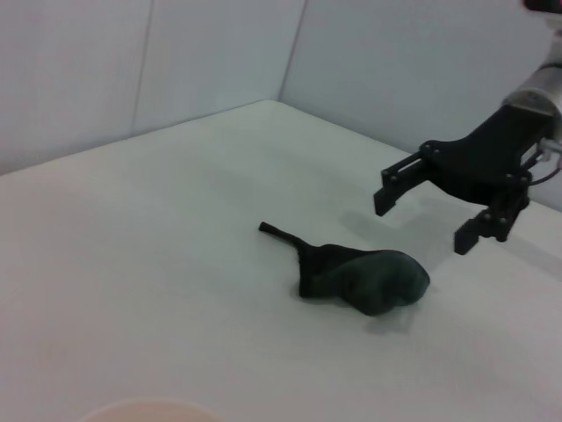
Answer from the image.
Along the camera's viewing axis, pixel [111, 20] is 0.504 metres out.
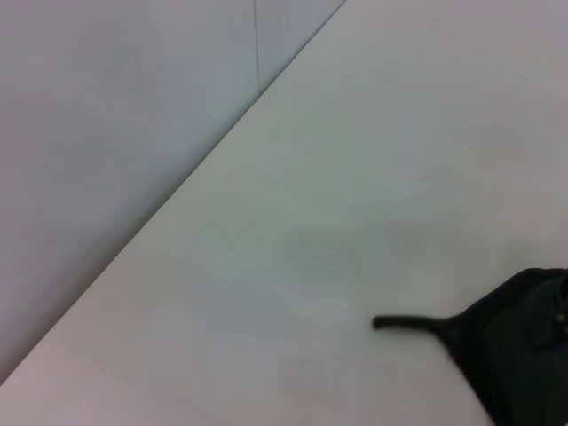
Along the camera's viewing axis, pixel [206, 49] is 0.457 metres out.
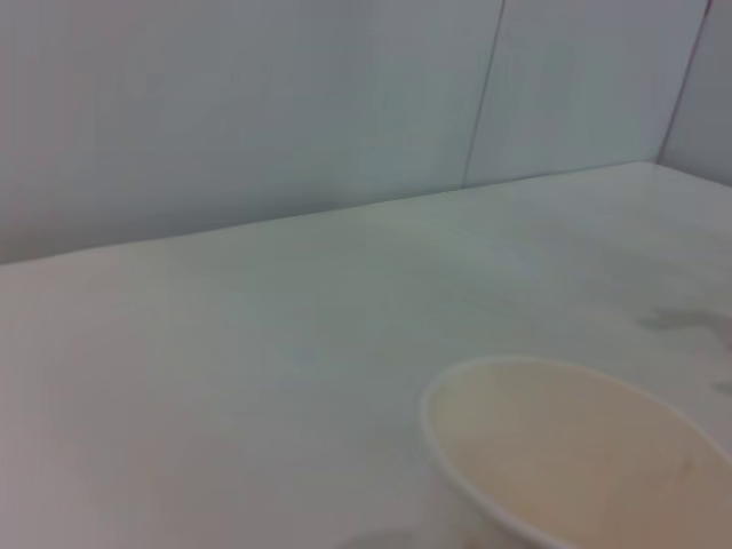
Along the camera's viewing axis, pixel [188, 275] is 0.392 metres out.
